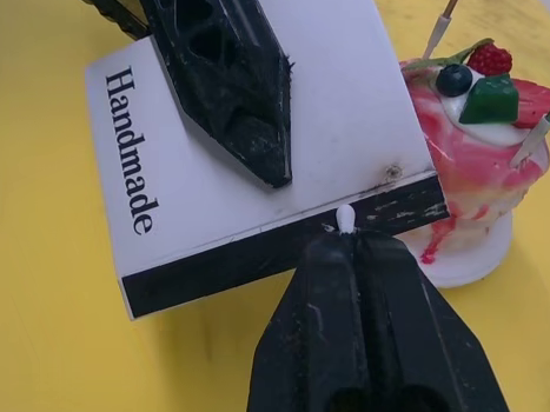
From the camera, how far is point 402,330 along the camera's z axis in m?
0.06

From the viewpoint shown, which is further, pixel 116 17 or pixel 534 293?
pixel 534 293

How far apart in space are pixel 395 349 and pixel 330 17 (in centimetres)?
8.7

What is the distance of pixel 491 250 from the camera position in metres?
0.22

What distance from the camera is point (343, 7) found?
116 millimetres

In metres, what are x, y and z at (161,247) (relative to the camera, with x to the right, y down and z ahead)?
(-0.028, 0.010, 0.118)

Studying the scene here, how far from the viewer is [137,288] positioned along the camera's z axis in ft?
0.39

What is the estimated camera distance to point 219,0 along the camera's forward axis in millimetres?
111

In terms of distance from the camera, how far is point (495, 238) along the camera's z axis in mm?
218

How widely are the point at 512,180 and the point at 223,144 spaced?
127 mm

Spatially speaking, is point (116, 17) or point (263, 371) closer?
point (263, 371)

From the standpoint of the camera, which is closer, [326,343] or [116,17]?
[326,343]

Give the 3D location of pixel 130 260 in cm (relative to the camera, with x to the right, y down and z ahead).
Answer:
(-3.6, 1.4, 12.0)

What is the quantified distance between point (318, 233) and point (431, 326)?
4.6 centimetres

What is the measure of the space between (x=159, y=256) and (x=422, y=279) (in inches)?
2.70

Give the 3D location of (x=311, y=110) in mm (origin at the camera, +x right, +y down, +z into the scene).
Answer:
(9, -24, 113)

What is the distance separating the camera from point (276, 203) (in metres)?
0.11

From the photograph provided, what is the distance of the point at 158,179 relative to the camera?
0.12 meters

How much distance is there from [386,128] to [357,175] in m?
0.01

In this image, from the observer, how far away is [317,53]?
0.12 m

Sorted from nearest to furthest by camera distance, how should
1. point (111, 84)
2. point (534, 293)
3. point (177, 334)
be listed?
point (111, 84)
point (177, 334)
point (534, 293)

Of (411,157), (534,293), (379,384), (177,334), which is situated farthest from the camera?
(534,293)

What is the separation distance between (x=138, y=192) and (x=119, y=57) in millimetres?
43
